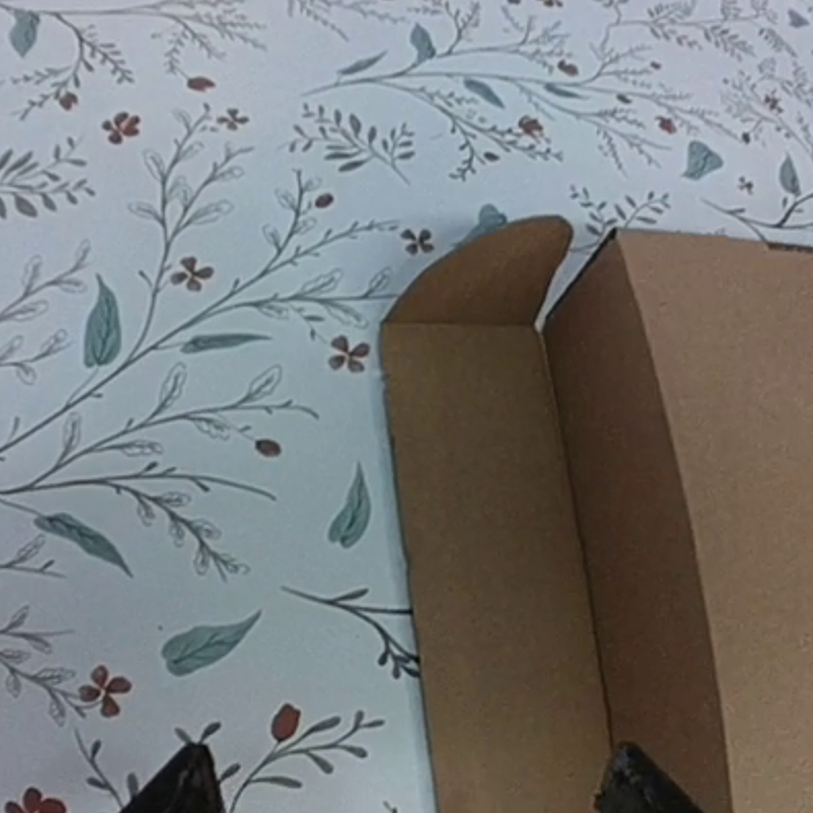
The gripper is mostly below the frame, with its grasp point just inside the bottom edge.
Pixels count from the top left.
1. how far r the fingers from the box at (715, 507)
11.7 centimetres
